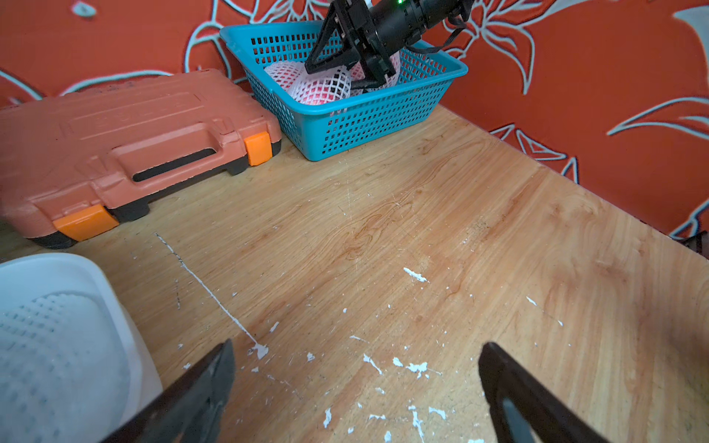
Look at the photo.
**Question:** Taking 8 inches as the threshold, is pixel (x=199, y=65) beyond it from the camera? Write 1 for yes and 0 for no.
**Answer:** 1

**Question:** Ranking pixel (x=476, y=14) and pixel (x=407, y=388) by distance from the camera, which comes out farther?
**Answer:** Pixel (x=476, y=14)

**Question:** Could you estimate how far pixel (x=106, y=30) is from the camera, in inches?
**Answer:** 12.4 inches

